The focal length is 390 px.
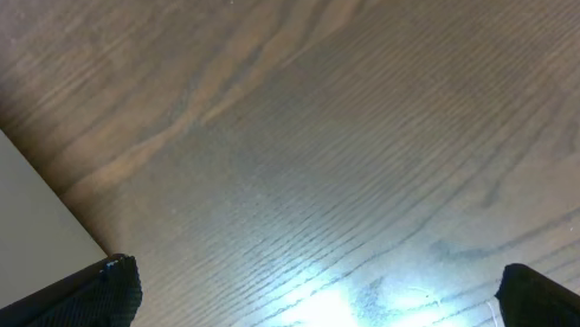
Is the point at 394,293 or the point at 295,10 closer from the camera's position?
the point at 295,10

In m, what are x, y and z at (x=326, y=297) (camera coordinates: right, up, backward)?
(0.030, -0.109, -0.315)

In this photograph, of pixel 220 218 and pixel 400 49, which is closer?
pixel 400 49

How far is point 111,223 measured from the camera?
12.56 inches

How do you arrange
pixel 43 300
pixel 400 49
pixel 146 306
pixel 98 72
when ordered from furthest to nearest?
pixel 146 306 → pixel 98 72 → pixel 400 49 → pixel 43 300

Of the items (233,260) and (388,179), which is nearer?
(388,179)

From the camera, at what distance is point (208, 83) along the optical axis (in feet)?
0.97

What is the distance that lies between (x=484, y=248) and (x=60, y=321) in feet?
0.99

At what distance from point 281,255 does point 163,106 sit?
0.487 ft

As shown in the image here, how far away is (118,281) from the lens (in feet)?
0.30

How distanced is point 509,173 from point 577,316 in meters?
0.25

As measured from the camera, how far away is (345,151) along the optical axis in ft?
0.97

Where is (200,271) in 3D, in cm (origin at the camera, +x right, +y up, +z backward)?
(-7.2, -8.7, -32.0)

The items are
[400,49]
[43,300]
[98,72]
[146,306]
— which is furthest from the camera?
[146,306]

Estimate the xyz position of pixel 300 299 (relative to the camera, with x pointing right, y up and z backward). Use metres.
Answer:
(0.009, -0.110, -0.317)

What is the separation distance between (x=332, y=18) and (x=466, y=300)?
0.25 metres

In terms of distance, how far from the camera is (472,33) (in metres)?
0.27

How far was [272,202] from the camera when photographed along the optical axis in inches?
12.04

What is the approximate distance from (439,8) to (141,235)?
29.0 centimetres

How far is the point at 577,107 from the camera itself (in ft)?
0.91

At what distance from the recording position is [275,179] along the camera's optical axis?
0.30 m

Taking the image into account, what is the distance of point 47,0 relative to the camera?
0.968 ft

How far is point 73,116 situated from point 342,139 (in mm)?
209
